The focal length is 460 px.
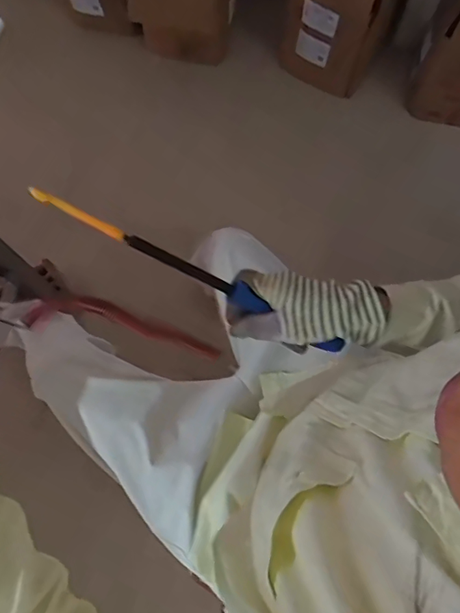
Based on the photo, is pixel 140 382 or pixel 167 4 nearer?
pixel 140 382

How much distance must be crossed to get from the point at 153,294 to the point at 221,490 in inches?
34.92

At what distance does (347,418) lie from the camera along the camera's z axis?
0.37m

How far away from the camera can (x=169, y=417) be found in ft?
1.94

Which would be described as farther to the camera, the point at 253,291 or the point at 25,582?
the point at 253,291

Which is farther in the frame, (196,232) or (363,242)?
(196,232)

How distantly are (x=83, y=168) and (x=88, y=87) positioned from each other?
20.9cm

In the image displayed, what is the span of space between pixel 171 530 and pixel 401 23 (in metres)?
1.43

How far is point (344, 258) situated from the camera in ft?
3.85

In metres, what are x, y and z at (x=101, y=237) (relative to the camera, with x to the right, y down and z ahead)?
(-0.361, -0.193, 1.302)

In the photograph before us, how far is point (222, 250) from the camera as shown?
0.74m

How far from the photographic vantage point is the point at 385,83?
52.28 inches

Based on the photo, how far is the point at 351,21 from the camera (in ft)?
3.71

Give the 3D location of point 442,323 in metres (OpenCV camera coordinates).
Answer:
(0.202, 0.016, 0.439)

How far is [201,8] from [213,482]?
3.941ft

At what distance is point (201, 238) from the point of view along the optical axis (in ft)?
4.12

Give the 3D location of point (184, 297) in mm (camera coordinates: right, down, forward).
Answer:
(-131, -27, 1321)

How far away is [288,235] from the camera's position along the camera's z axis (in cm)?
117.8

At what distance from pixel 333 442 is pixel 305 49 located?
1.22m

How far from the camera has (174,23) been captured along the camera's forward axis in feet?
4.11

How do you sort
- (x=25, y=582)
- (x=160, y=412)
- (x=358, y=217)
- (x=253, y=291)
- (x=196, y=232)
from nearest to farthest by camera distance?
1. (x=25, y=582)
2. (x=253, y=291)
3. (x=160, y=412)
4. (x=358, y=217)
5. (x=196, y=232)

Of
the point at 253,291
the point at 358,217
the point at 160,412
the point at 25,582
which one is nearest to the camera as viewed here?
the point at 25,582

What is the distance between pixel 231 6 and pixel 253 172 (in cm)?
47.7
